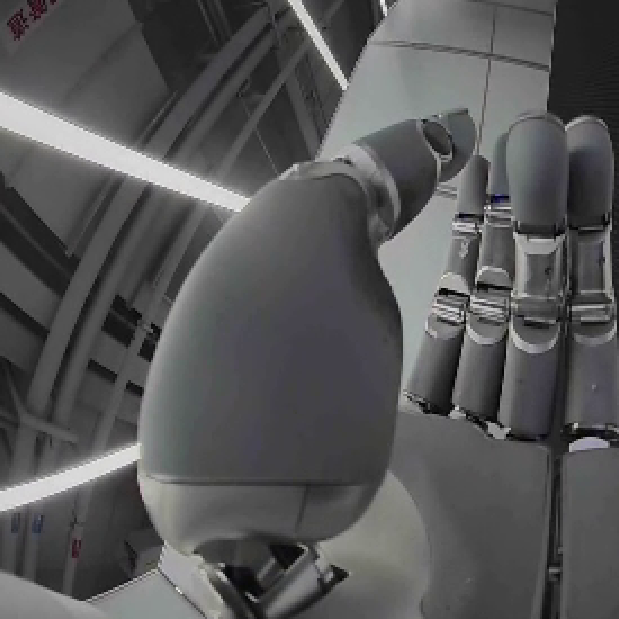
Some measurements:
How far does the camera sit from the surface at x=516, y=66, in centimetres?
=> Its depth is about 118.9 centimetres.
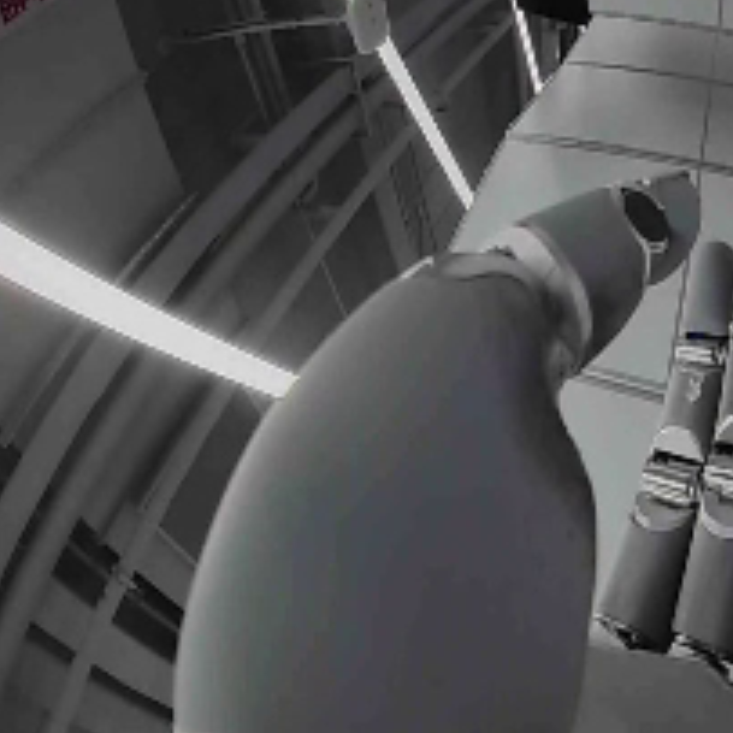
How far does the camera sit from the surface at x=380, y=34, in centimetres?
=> Its depth is about 173.0 centimetres.
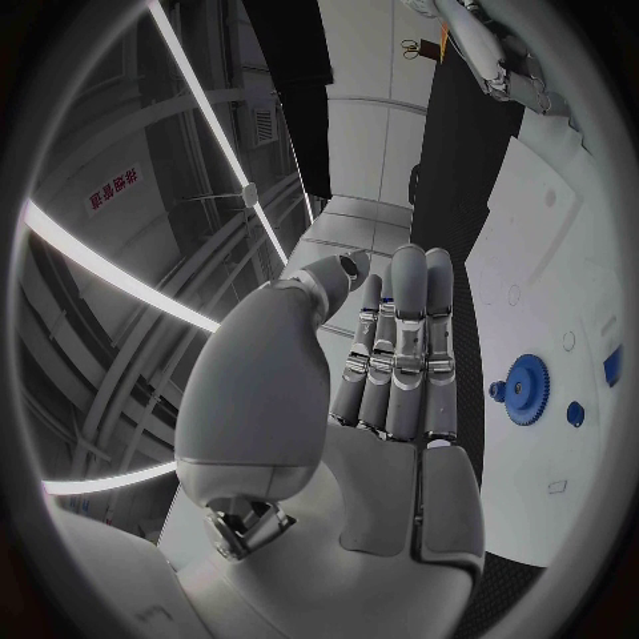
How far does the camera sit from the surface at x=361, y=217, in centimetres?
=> Its depth is about 209.3 centimetres.
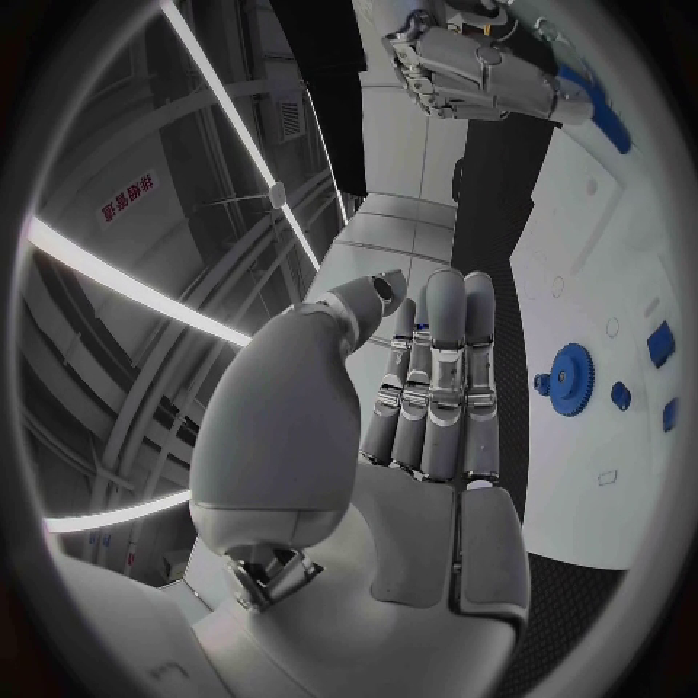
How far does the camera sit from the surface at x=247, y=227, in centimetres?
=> Its depth is about 212.6 centimetres.
